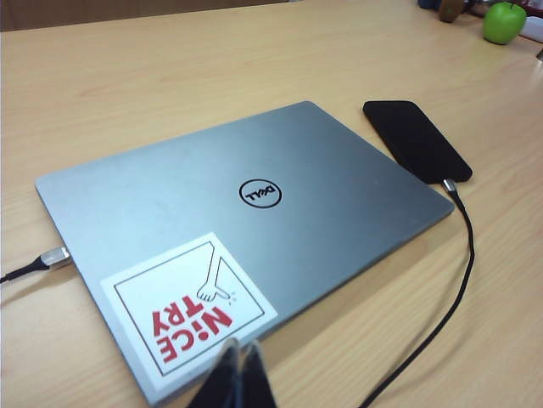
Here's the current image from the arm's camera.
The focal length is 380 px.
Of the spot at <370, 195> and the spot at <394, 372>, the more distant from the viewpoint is the spot at <370, 195>.
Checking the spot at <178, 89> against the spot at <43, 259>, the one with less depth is the spot at <43, 259>.
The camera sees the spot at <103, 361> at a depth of 25.3 centimetres.
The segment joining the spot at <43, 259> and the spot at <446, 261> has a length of 33.6 centimetres.
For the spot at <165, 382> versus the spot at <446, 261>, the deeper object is the spot at <446, 261>.
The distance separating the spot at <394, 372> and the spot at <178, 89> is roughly 42.5 centimetres.
